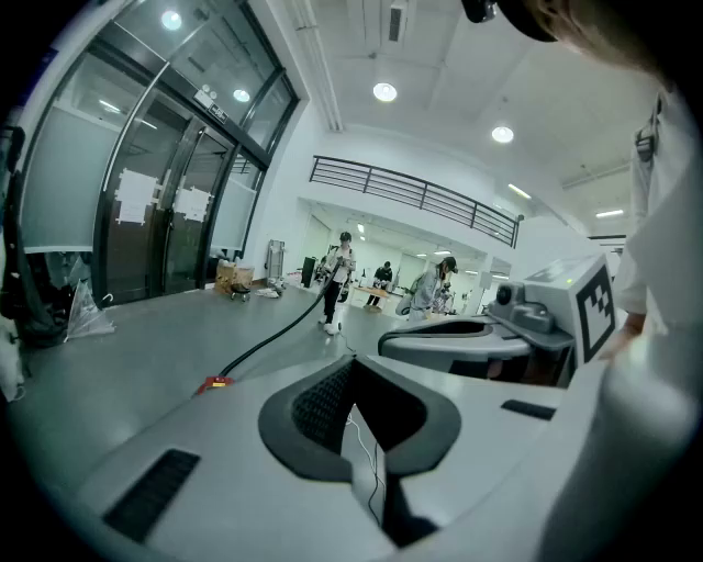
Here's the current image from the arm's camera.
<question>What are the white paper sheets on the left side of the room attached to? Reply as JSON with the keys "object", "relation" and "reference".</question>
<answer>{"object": "white paper sheets", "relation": "on", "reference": "glass doors"}</answer>
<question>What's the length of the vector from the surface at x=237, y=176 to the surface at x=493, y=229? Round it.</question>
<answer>6.6 m</answer>
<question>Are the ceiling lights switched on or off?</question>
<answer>Switched on</answer>
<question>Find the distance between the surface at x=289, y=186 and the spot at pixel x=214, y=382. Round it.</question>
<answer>4.2 m</answer>
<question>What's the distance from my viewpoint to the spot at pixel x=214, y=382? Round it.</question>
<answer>0.6 m</answer>
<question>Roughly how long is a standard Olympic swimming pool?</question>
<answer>50 metres</answer>
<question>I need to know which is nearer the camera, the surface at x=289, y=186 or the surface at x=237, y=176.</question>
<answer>the surface at x=237, y=176</answer>
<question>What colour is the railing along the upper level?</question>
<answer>Black</answer>
